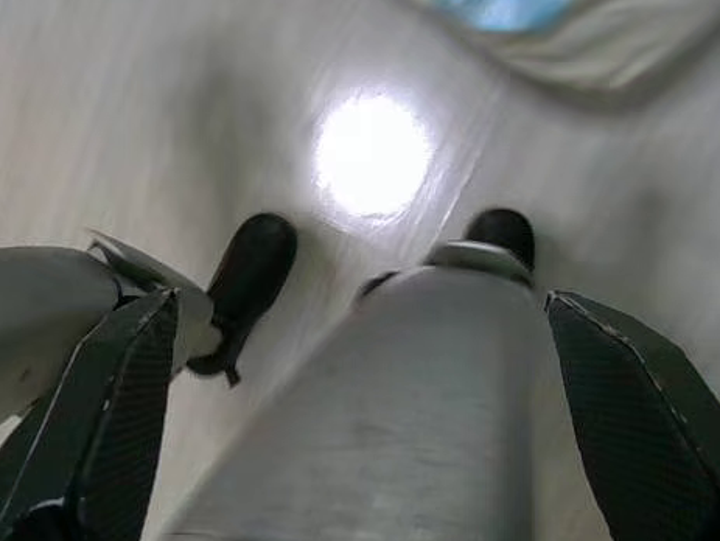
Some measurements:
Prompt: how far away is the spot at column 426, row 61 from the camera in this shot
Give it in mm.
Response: 644mm

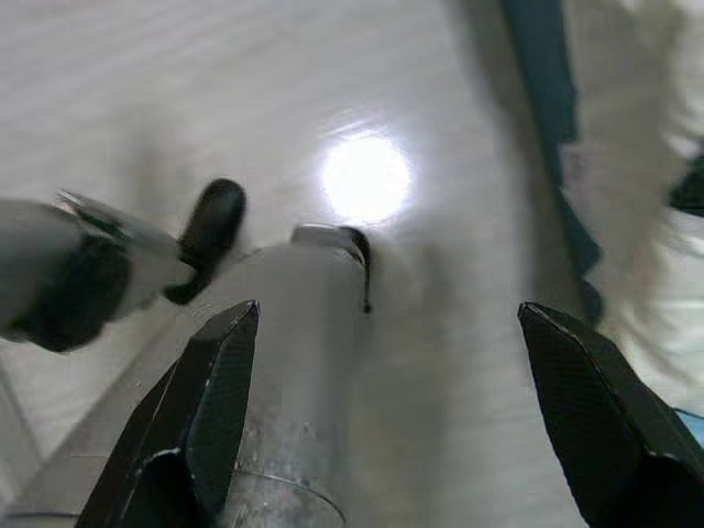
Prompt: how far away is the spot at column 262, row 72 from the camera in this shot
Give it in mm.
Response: 632mm

